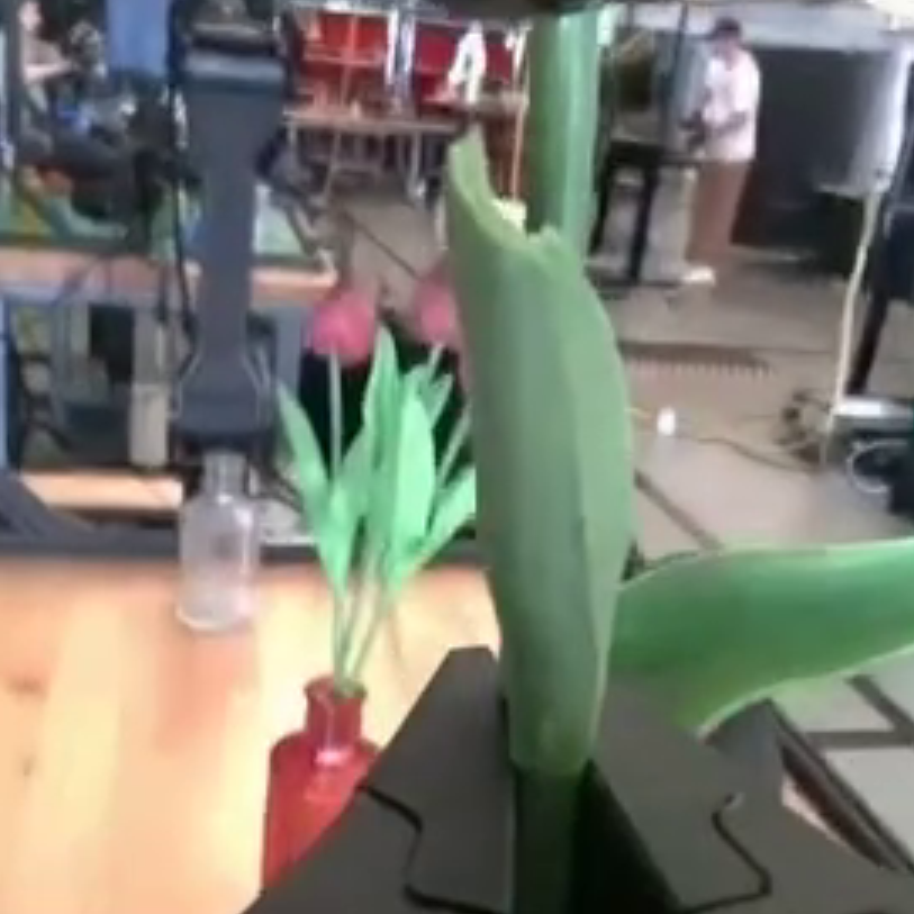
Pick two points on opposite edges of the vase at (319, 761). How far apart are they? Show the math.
Actual span ≈ 9.9 cm
Opposite edges: (264, 862), (359, 691)
Span in pixels = √((359 - 264)² + (862 - 691)²) = 196 px
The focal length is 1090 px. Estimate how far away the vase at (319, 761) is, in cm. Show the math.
Distance = focal length × actual span / span in pixels = 1090 × 9.9 / 196 = 55.1 cm
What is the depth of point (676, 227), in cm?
575.1
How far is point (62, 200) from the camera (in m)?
2.337
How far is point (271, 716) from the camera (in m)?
0.725
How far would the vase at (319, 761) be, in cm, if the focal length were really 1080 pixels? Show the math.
Distance = focal length × actual span / span in pixels = 1080 × 9.9 / 196 = 54.6 cm
